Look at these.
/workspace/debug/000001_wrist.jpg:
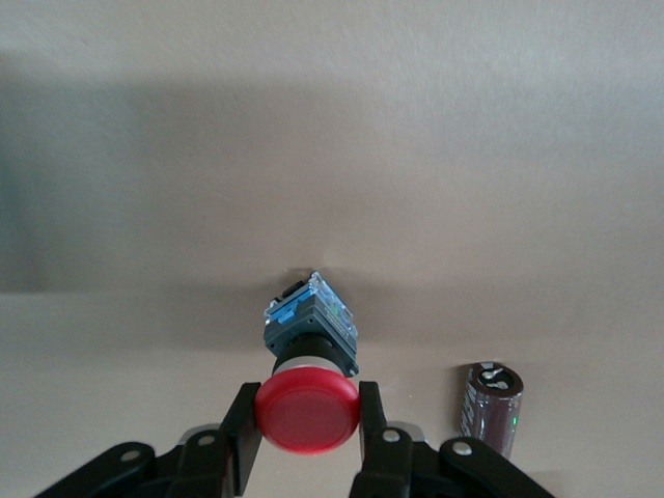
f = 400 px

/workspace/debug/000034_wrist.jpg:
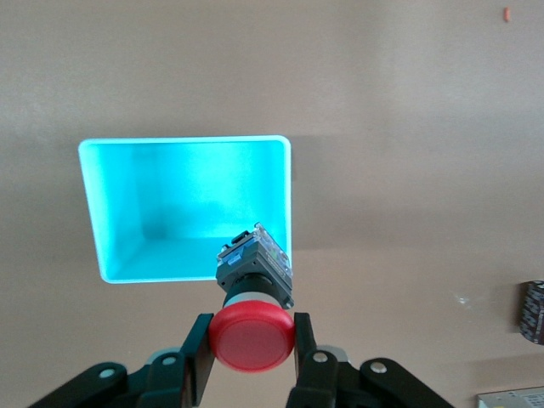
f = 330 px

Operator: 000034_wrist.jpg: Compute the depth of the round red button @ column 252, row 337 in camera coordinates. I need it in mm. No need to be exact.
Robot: Roughly 138 millimetres.
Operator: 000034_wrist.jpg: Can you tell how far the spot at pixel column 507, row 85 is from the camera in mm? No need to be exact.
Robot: It's about 293 millimetres away.
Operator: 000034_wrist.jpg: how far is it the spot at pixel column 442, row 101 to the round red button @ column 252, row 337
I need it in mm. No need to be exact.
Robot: It's about 269 millimetres.
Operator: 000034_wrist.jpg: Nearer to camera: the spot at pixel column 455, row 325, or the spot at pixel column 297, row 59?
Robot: Should be the spot at pixel column 297, row 59.
